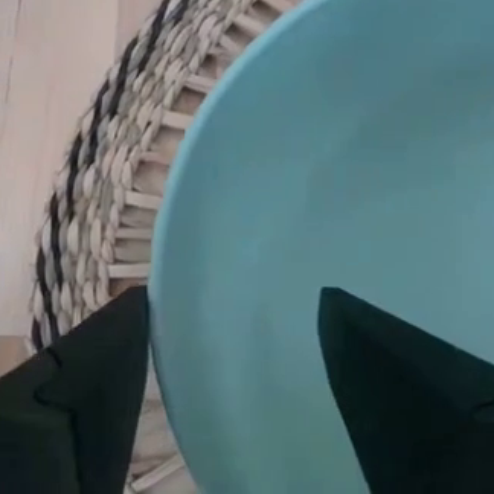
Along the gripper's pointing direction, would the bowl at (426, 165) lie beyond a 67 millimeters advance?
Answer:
no
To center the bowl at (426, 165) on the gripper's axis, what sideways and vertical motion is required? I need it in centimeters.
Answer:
5.5 right, 2.2 up
